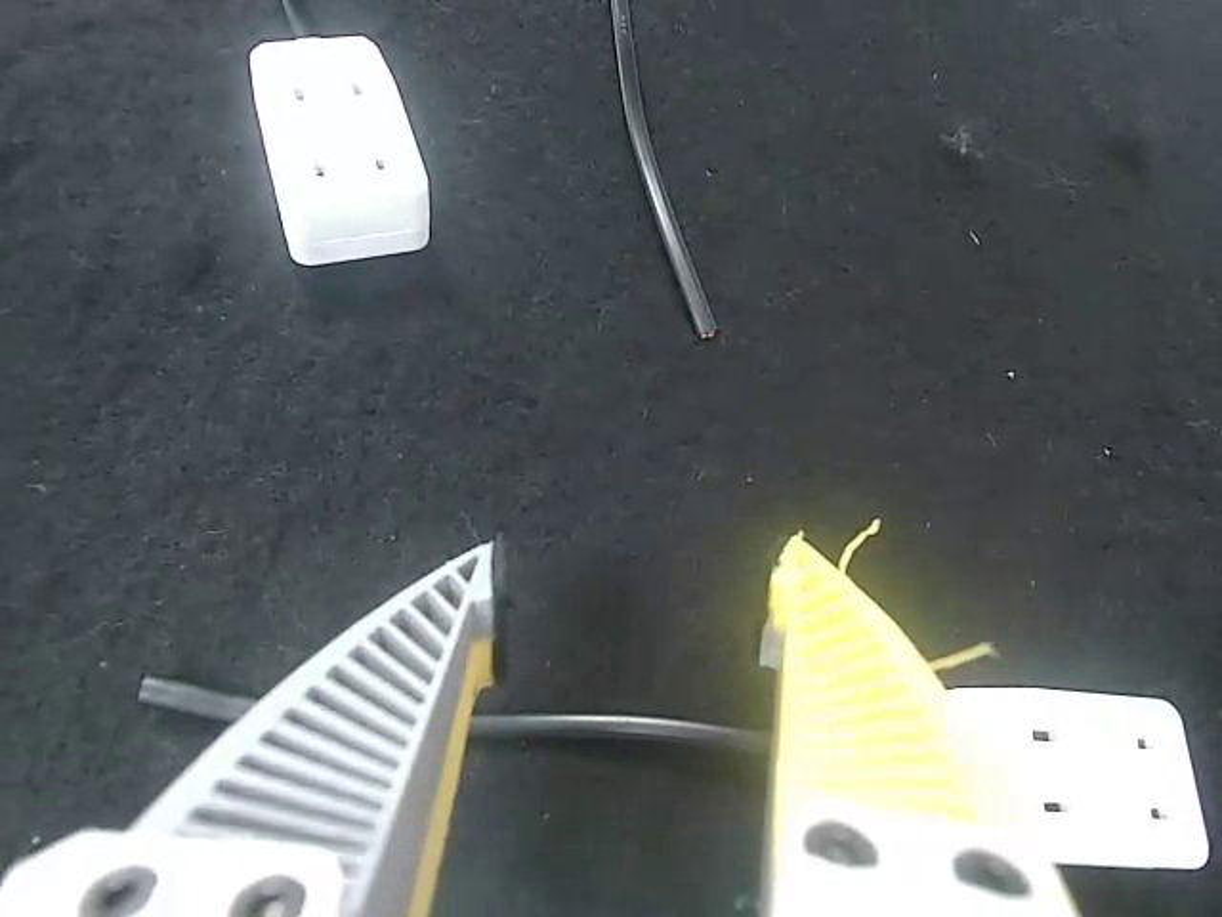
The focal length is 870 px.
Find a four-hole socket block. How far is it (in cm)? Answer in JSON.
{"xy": [338, 149], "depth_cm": 17.7}
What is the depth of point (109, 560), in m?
0.157
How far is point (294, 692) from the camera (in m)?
0.102
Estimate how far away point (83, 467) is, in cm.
16.3
